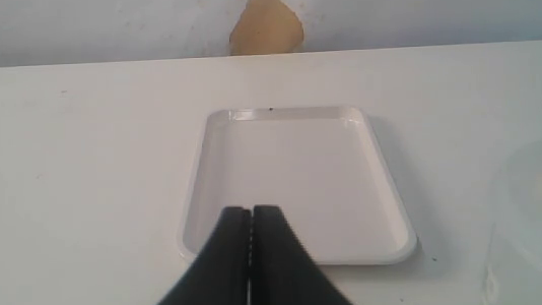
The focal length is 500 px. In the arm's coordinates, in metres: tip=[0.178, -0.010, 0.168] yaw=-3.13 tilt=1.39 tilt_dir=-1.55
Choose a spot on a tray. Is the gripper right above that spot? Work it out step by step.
Tray: pixel (299, 169)
Spot straight below the gripper: below the image
Offset right in the image ≈ 0.043 m
Offset up in the image ≈ 0.283 m
Image right, in the arm's axes = (cos(yaw), sin(yaw)) = (cos(-3.13), sin(-3.13)) = (-1.000, -0.012)
Image up, in the arm's axes = (-sin(yaw), cos(yaw)) = (0.012, -1.000)
Move = offset right * image right + offset up * image up = 0.043 * (-1.000, -0.012) + 0.283 * (0.012, -1.000) = (-0.040, -0.284) m
Target = tip + move = (0.178, -0.010) + (-0.040, -0.284) = (0.138, -0.294) m
Length of the move = sqrt((-0.040)^2 + (-0.284)^2) = 0.287 m
Lined up (within 0.02 m)? 0.287 >= 0.02, so no
